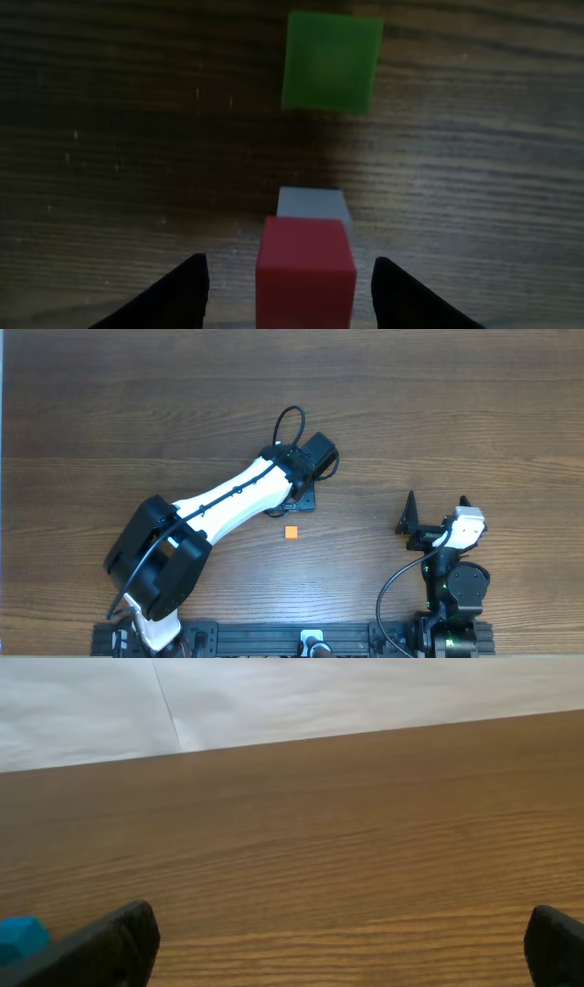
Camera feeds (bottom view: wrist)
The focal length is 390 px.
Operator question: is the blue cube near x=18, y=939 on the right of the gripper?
Nope
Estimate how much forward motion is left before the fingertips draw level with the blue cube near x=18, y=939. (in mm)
Approx. 136 mm
